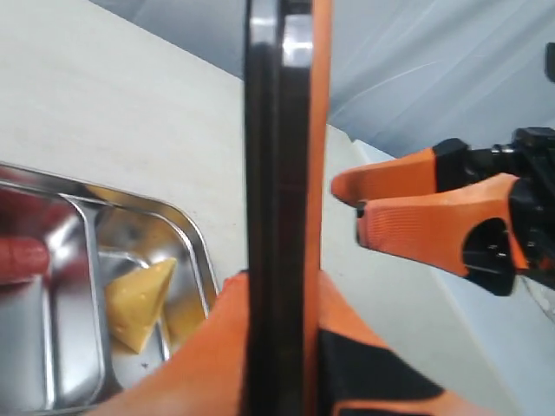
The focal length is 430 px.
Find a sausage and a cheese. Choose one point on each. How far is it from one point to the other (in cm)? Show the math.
Sausage: at (23, 256), depth ≈ 27.7 cm
Cheese: at (135, 296), depth ≈ 29.7 cm
Gap across the image ≈ 7.2 cm
Depth gap = 29.7 − 27.7 = 2.0 cm
Total distance = √(gap across the image² + depth gap²) = √(7.2² + 2.0²) = 7.5 cm
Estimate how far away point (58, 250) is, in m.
0.308
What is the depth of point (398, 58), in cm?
90.0
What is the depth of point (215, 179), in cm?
53.9
